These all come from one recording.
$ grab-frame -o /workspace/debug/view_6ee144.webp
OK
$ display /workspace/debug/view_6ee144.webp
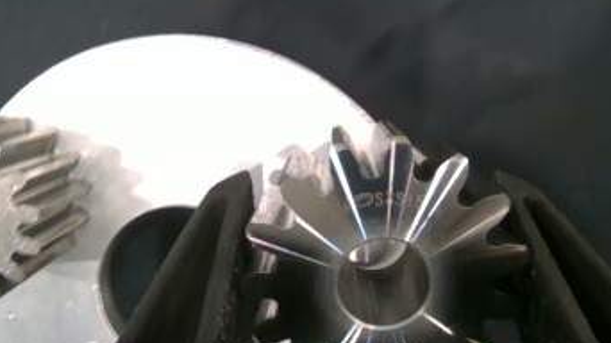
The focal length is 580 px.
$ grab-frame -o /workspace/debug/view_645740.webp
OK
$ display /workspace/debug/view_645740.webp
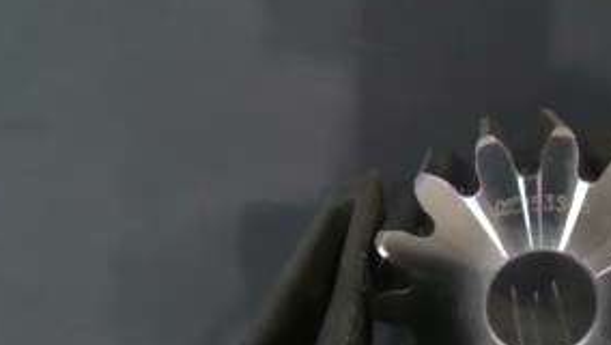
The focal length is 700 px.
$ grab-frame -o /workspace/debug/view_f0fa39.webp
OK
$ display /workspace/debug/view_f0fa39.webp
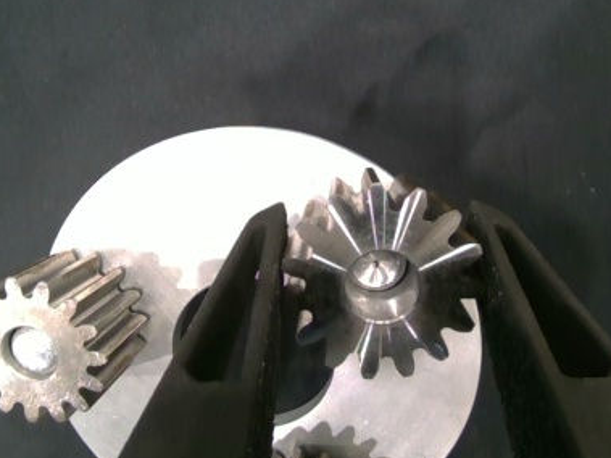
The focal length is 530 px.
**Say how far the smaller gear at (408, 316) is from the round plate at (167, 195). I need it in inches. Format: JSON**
{"result_in": 3.1}

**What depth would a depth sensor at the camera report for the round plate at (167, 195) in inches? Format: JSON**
{"result_in": 5.8}

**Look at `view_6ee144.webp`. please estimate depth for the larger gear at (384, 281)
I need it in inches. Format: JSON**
{"result_in": 3.8}

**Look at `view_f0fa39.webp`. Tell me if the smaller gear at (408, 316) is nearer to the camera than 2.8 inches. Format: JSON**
{"result": false}

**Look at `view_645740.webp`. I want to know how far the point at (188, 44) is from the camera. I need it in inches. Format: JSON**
{"result_in": 6.4}

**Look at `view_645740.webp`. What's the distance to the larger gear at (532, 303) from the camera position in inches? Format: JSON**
{"result_in": 3.7}

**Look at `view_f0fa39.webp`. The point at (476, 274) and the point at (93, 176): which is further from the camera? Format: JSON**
{"result": "point at (93, 176)"}

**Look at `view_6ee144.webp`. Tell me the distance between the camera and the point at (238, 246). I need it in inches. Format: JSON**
{"result_in": 3.9}

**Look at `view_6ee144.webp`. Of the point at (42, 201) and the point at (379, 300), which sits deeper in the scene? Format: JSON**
{"result": "point at (42, 201)"}

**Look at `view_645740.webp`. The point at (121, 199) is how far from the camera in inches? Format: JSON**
{"result_in": 6.9}

